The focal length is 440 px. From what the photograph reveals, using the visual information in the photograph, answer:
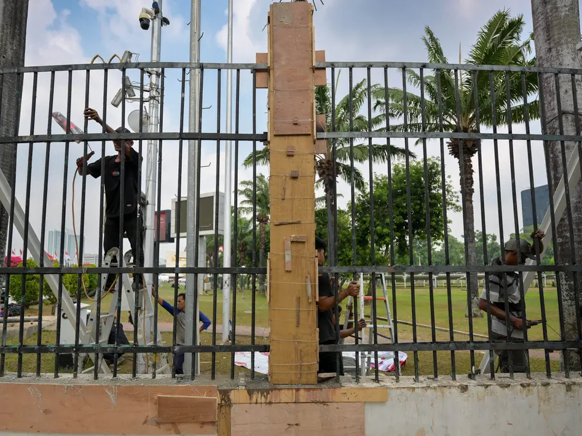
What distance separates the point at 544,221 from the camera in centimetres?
415

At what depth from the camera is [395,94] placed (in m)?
19.6

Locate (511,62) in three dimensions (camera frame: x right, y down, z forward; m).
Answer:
(7.99, -5.64, 16.12)

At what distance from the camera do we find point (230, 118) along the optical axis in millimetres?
13419

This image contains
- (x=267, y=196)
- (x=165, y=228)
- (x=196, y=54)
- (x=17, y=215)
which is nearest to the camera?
(x=17, y=215)

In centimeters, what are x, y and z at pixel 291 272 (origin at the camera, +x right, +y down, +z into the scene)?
(0, 40, 321)

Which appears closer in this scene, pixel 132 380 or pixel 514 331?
pixel 132 380

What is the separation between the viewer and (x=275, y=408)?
3123mm

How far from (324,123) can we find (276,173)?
1.93 ft

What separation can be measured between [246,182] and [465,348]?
110 feet

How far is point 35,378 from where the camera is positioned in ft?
11.1

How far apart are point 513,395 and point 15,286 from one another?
17114mm

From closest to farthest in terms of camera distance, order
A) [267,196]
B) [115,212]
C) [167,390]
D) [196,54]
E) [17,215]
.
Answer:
[167,390] → [17,215] → [115,212] → [196,54] → [267,196]

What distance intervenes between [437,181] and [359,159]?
13.4 ft

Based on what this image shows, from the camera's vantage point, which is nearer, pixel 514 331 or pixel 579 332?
pixel 579 332

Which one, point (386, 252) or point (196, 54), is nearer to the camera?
point (196, 54)

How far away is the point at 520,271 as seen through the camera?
3.39m

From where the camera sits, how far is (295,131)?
331 centimetres

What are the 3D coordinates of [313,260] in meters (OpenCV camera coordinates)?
(0.16, 0.31, 3.22)

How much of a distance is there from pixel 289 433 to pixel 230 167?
1073 centimetres

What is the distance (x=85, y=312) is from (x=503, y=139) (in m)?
6.49

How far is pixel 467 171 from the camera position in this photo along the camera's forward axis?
1978 cm

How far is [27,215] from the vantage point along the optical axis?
144 inches
